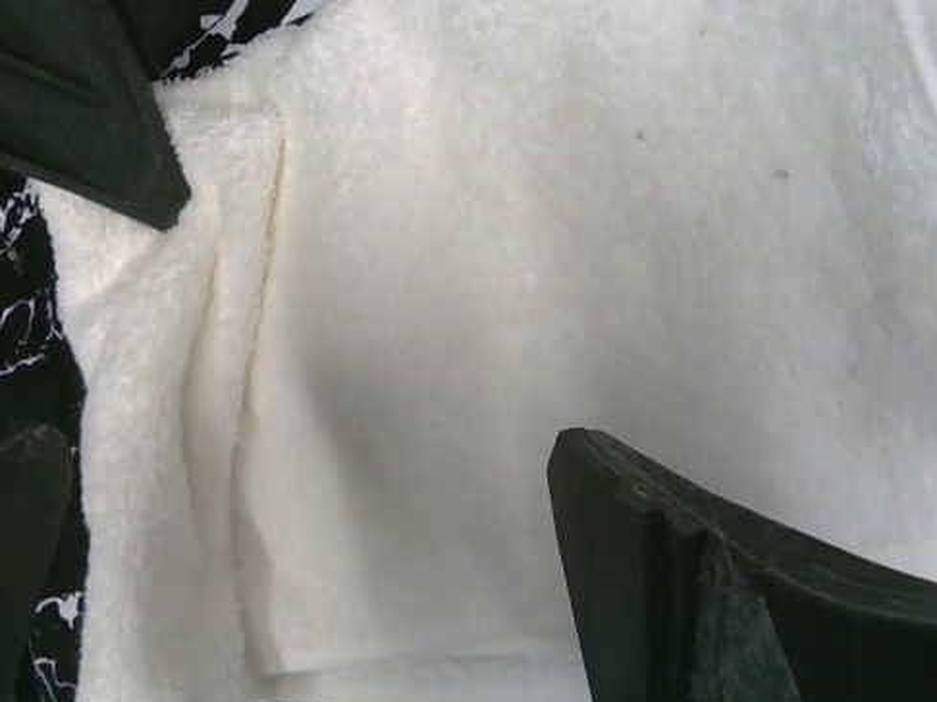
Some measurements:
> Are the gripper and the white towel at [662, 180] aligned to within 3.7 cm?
No
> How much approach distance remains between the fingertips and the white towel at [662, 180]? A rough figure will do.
4 cm along the approach axis.
